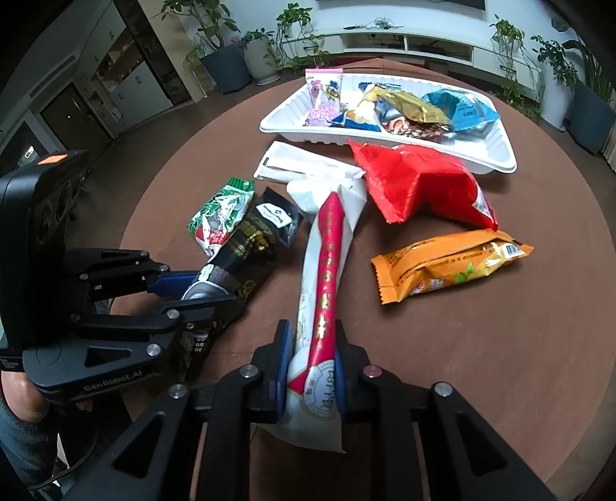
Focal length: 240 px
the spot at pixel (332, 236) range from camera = 110 millimetres.
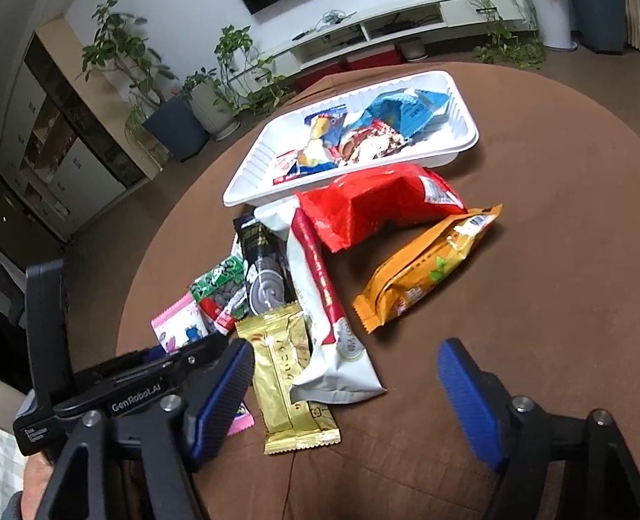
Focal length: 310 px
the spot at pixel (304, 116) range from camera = 405 millimetres.
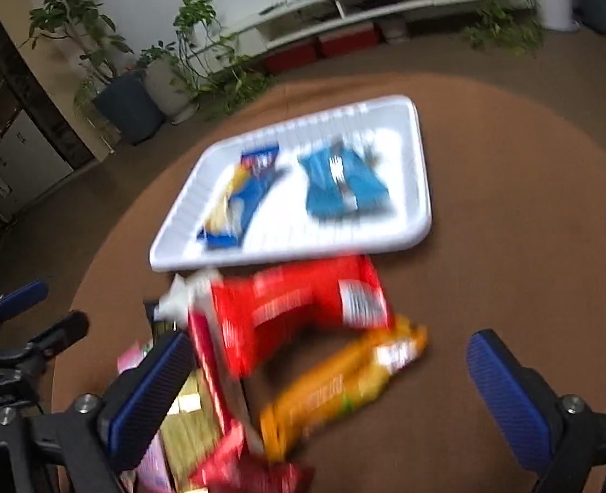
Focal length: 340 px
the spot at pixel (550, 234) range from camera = 199 millimetres.
